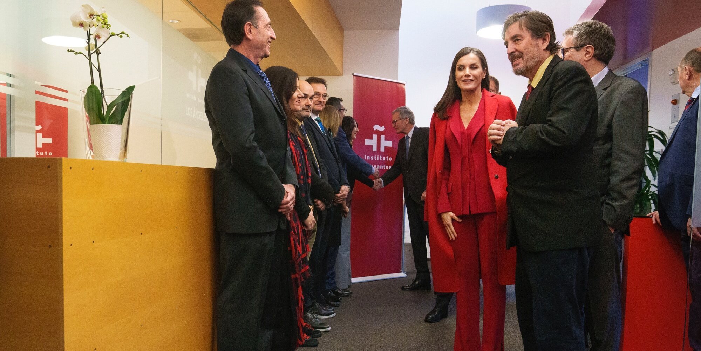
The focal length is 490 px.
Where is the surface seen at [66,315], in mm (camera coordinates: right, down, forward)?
(-700, 344, 1198)

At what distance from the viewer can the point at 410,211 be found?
4.75 m

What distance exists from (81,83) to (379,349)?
2069mm

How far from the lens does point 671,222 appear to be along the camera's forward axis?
2242 millimetres

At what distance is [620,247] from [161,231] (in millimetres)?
2043

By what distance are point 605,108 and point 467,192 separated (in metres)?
0.68

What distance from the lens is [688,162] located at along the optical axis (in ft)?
7.32

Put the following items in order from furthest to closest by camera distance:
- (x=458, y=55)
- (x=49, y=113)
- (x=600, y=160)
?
(x=458, y=55) > (x=600, y=160) > (x=49, y=113)

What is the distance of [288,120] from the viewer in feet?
8.29

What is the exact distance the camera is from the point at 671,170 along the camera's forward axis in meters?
2.30

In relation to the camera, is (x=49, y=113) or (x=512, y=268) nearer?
(x=49, y=113)

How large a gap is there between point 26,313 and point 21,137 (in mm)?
636

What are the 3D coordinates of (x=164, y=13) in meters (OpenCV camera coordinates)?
(-1.00, -0.87, 2.61)

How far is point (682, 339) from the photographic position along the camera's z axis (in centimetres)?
225

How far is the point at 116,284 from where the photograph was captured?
140 centimetres

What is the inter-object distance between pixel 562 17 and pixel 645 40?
6.28 ft

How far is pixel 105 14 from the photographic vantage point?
1662mm

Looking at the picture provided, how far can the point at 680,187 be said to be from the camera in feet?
7.37

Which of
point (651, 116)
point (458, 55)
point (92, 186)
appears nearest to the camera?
point (92, 186)

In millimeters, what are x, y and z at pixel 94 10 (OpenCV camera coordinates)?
(-872, -562, 1655)

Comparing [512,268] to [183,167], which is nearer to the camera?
[183,167]

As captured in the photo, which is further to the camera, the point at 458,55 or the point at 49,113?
the point at 458,55

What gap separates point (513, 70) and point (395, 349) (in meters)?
1.76
